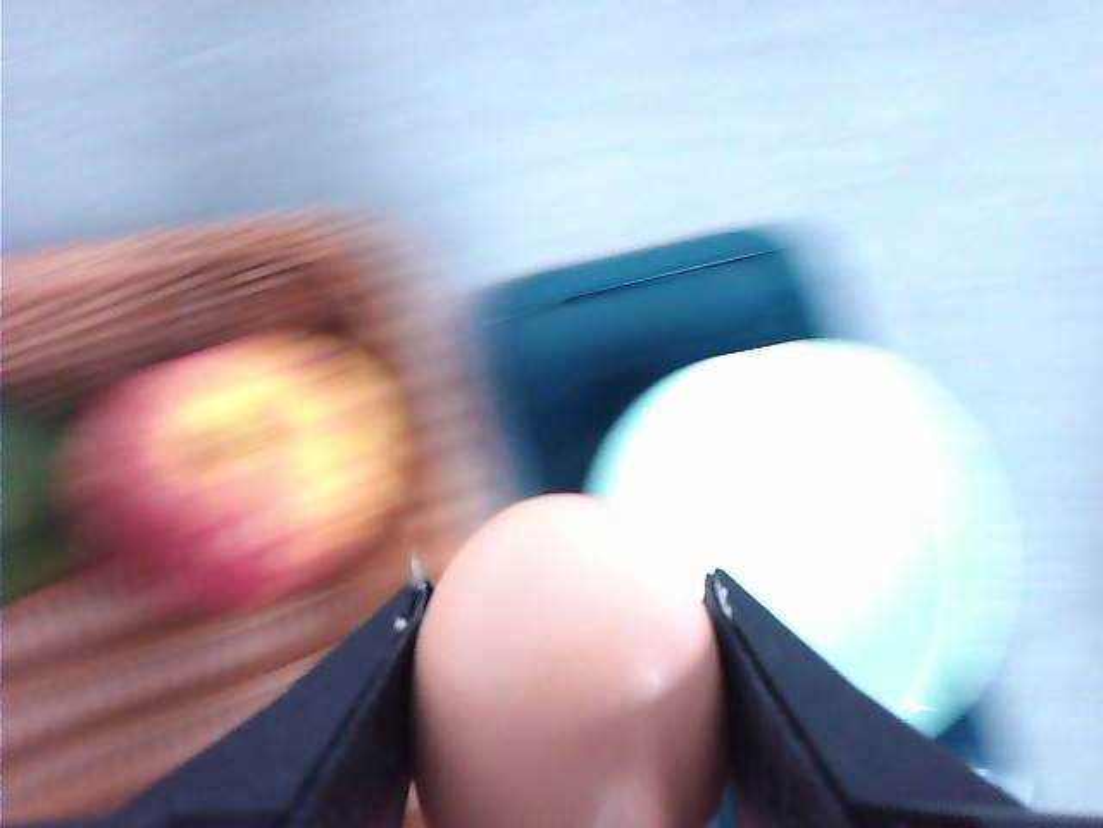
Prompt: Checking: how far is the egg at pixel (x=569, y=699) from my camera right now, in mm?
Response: Maybe 91 mm.

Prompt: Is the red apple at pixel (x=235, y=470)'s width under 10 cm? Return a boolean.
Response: true

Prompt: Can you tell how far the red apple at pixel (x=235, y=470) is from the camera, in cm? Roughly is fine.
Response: Roughly 20 cm.

